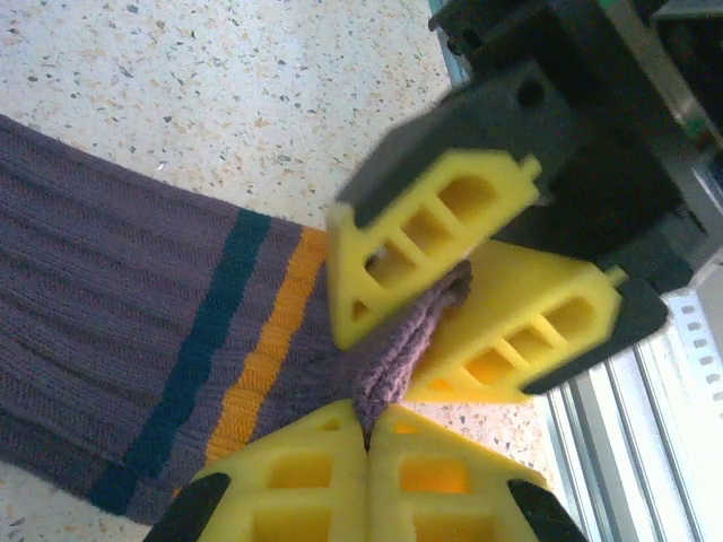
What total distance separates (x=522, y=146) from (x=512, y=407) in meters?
0.137

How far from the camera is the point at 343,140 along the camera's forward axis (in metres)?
0.191

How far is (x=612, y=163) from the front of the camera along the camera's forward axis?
98 mm

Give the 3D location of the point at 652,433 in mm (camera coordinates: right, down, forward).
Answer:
(155, 86, 231)

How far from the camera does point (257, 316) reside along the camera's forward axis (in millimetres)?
149

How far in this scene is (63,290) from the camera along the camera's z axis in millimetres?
126

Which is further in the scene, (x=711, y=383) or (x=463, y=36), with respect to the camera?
(x=711, y=383)

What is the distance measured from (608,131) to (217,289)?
120 mm

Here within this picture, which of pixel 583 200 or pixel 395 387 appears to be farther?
pixel 583 200

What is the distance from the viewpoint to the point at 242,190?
163 mm

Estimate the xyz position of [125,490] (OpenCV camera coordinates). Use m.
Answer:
(-0.064, 0.060, 0.119)

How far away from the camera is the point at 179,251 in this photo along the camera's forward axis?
14.5cm

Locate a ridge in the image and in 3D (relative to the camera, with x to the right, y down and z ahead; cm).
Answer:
(398,351), at (0.8, 1.8, 9.9)

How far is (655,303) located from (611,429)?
14.6 cm

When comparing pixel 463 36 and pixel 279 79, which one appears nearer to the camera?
pixel 463 36

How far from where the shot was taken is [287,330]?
152 mm

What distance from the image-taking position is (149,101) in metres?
0.156

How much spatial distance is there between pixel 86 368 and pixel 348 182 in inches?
3.57
